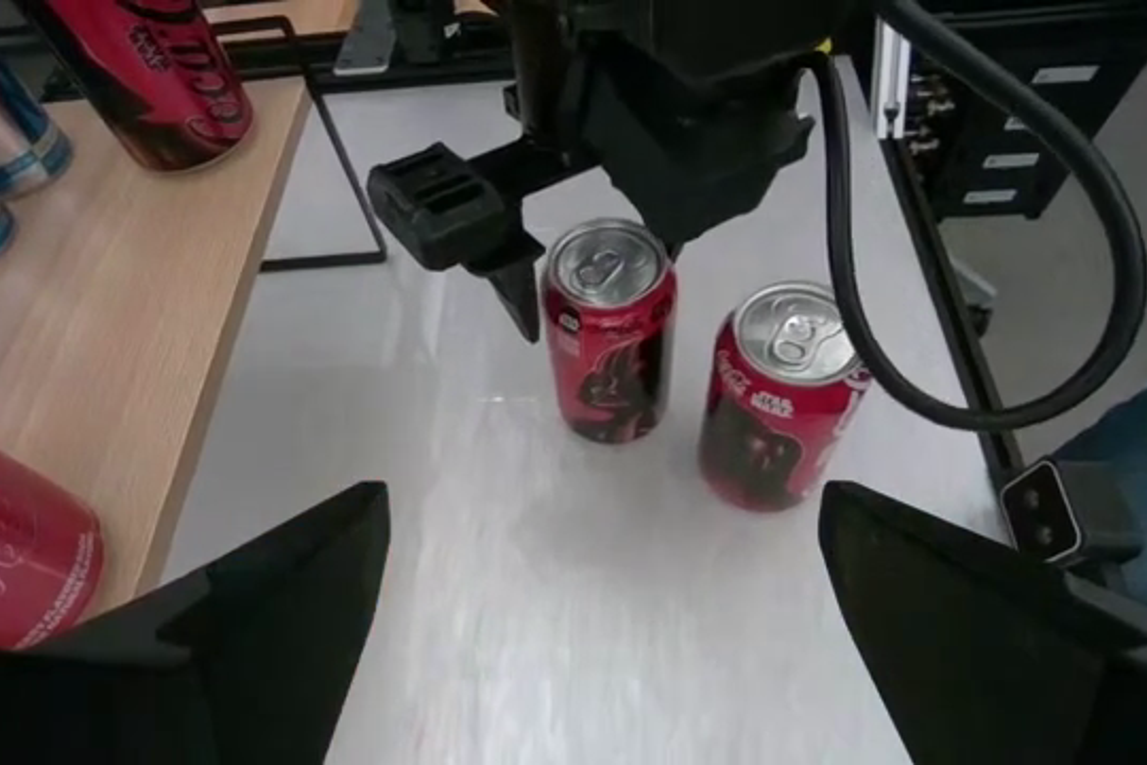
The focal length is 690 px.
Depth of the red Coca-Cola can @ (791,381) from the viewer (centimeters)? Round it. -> 27 centimeters
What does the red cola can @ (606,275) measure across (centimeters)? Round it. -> 6 centimeters
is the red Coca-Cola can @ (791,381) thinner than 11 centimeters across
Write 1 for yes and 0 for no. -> 1
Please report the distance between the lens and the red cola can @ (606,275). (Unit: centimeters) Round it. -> 30 centimeters
